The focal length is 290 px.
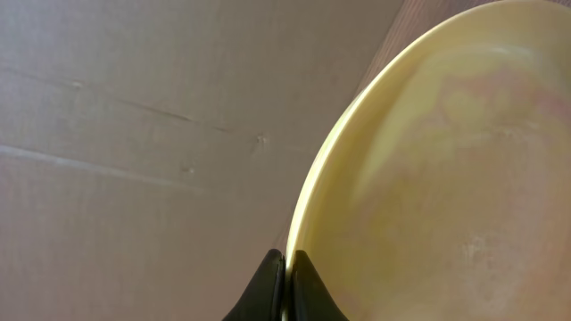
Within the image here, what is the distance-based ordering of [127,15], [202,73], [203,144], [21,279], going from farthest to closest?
[21,279], [203,144], [202,73], [127,15]

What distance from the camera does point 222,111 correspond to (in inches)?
19.28

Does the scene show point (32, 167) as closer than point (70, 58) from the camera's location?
No

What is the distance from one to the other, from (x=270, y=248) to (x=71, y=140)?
1.492ft

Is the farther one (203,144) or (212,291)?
(212,291)

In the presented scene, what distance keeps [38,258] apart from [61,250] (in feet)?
0.154

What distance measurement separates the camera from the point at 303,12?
43.1 cm

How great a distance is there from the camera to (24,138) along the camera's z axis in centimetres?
44.7

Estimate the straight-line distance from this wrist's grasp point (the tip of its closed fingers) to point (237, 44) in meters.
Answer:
0.408

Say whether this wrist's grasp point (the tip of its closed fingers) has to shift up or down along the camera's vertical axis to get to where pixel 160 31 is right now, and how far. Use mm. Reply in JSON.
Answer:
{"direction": "up", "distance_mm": 217}

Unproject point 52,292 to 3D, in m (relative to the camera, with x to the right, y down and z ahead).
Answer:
(-0.516, 0.290, 0.631)

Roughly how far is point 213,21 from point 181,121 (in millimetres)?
167

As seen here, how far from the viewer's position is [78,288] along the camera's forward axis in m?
0.641

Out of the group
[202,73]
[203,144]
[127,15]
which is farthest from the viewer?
[203,144]

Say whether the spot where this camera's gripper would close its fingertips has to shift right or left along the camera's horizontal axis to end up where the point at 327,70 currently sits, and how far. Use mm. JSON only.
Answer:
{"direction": "right", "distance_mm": 70}

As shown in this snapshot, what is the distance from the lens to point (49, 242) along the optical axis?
558 millimetres

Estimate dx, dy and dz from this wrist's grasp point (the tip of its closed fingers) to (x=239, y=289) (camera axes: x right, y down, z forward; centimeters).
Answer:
(-12.3, 30.2, 66.1)

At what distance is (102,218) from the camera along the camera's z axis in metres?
0.556

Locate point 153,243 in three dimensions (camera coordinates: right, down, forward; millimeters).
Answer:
(-283, 176, 615)

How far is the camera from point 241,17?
418 millimetres

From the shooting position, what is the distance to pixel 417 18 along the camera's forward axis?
0.414 meters

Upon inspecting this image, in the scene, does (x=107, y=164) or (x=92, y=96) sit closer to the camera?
(x=92, y=96)

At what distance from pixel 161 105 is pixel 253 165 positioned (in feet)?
0.636

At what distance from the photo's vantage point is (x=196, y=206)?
58.4 cm

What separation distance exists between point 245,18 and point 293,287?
425 millimetres

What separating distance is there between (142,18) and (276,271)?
1.427 ft

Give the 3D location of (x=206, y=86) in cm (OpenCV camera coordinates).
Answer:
(-12.8, -12.0, 46.1)
